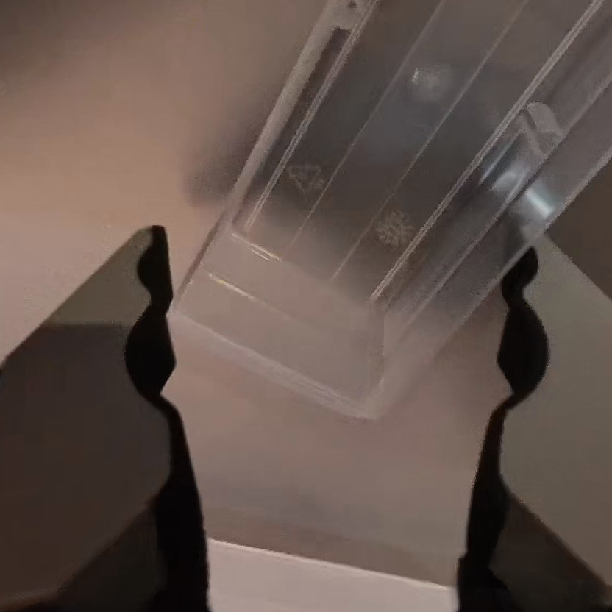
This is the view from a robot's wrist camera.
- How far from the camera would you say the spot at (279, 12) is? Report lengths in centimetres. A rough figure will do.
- about 13 centimetres
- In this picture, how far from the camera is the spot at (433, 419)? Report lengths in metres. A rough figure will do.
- about 0.19 metres
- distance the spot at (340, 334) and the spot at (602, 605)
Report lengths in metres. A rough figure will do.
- about 0.10 metres
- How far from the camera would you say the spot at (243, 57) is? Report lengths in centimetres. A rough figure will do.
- about 14 centimetres
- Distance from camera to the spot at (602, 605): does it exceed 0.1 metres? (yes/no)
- no
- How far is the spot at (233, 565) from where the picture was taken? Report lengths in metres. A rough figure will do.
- about 0.24 metres
